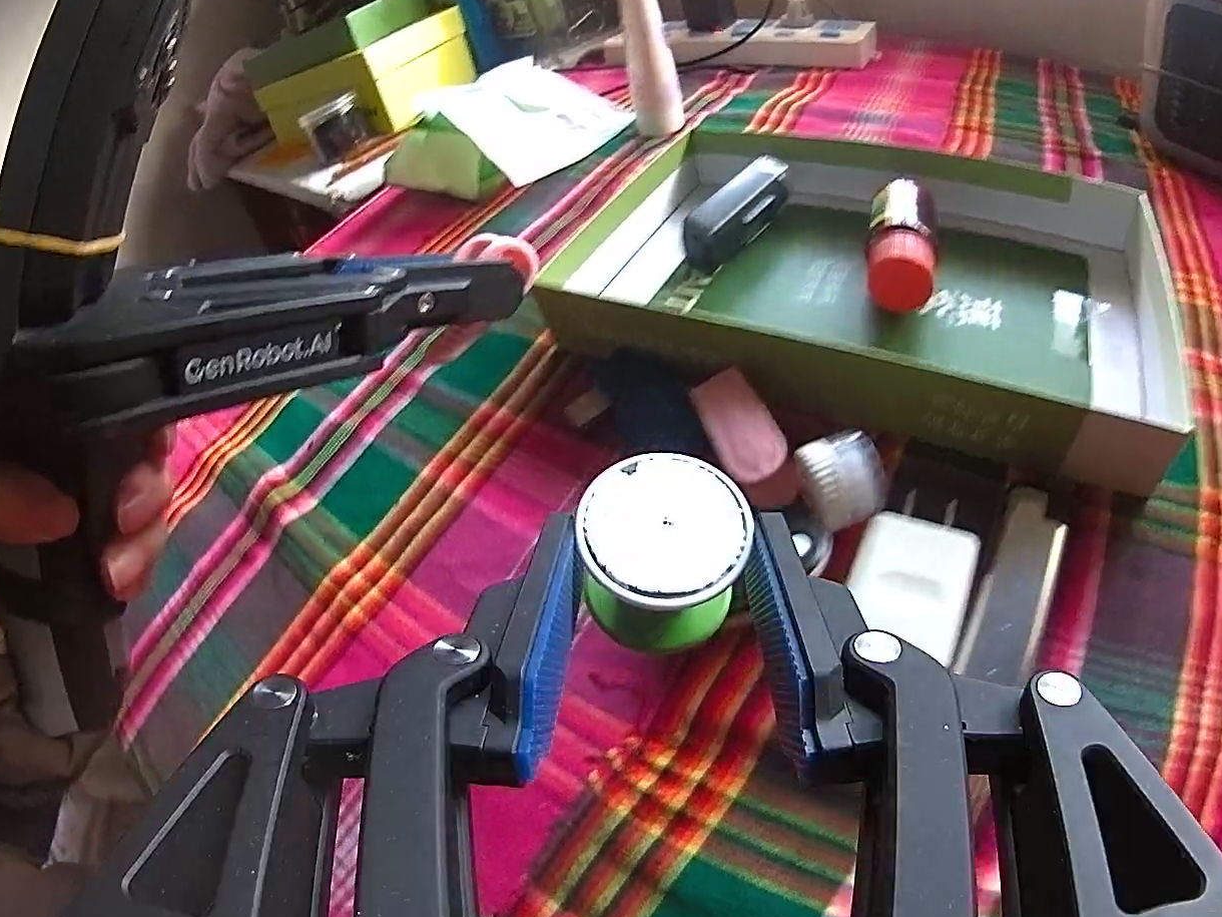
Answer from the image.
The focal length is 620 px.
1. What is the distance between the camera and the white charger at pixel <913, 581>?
Approx. 14.2 cm
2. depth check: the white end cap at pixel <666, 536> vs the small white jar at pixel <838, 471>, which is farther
The small white jar
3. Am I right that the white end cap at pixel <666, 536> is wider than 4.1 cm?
Nope
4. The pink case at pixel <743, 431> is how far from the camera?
Approx. 18.5 cm
